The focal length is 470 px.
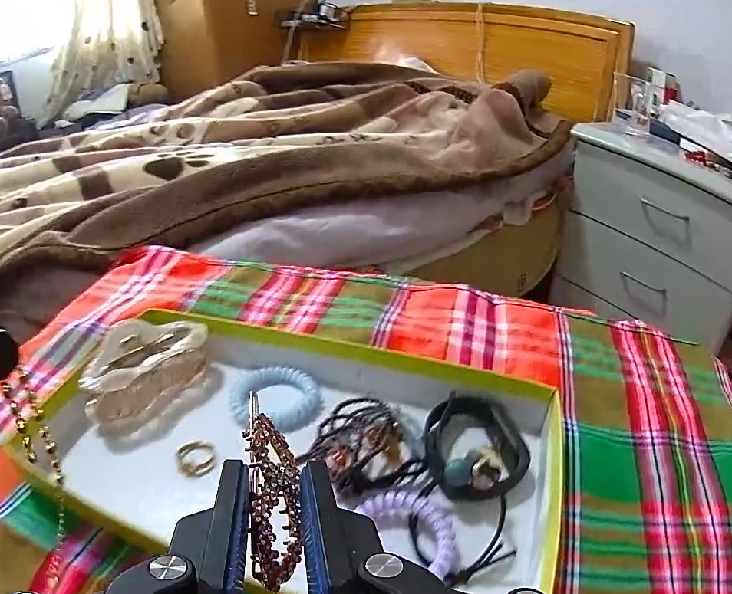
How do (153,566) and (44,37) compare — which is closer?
(153,566)

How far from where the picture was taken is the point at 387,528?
20.6cm

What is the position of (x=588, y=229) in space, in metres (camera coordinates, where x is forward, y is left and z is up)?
(0.840, -0.434, 0.139)

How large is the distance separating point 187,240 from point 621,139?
0.76 meters

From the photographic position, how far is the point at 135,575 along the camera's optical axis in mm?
64

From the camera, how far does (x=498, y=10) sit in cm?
119.0

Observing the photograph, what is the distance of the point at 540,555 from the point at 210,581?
0.16 metres

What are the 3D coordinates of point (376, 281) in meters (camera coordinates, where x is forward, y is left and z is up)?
(0.397, -0.009, 0.013)

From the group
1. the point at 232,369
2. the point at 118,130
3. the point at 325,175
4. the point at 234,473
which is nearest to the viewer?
the point at 234,473

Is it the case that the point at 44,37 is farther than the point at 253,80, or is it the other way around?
the point at 44,37

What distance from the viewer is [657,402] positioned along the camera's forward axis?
0.28 metres

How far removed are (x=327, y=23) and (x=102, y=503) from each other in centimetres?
193.0

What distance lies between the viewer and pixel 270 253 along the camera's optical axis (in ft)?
1.90

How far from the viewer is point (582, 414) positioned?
0.915ft

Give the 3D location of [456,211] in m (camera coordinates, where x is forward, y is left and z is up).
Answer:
(0.708, -0.140, 0.130)

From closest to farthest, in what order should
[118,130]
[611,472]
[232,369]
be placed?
[611,472]
[232,369]
[118,130]

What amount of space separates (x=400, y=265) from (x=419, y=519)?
513 millimetres

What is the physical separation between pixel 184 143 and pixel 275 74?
19.65 inches

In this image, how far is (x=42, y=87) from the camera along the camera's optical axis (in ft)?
6.00

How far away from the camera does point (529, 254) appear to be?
0.89 m

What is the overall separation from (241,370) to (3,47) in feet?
8.71

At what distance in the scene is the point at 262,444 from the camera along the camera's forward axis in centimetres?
12.4

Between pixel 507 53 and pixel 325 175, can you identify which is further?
pixel 507 53
